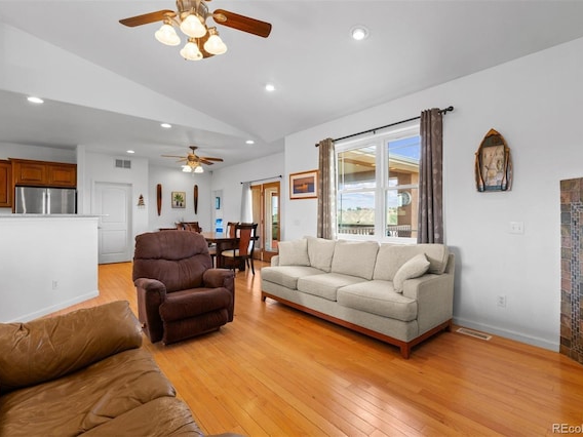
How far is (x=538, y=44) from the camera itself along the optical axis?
2.55m

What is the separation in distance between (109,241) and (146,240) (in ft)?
16.5

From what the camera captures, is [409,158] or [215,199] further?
[215,199]

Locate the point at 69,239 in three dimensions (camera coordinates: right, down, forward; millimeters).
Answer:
(-2996, 285, 3806)

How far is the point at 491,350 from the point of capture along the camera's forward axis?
2573 millimetres

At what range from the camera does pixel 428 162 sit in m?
3.28

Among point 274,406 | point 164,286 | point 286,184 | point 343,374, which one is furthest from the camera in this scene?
point 286,184

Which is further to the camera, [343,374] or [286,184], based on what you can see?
[286,184]

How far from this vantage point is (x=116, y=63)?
3.93 metres

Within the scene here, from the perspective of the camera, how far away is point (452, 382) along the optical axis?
2.09 meters

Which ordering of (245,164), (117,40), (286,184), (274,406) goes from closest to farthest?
(274,406) → (117,40) → (286,184) → (245,164)

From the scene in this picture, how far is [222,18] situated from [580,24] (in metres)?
2.86

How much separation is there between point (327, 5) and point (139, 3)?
1.94m

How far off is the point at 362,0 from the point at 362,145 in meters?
1.97

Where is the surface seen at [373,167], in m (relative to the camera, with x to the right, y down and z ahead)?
(1.17, -0.73, 4.06)

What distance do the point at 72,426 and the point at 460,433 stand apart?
1.90 meters

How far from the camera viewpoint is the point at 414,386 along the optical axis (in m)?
2.05

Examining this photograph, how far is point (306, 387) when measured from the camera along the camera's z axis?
204cm

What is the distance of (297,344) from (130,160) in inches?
261

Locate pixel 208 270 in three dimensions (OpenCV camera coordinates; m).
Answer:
(-0.93, 0.58, 3.18)

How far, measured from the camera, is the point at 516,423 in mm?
1683

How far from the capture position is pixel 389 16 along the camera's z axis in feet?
8.26

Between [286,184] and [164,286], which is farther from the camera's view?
[286,184]
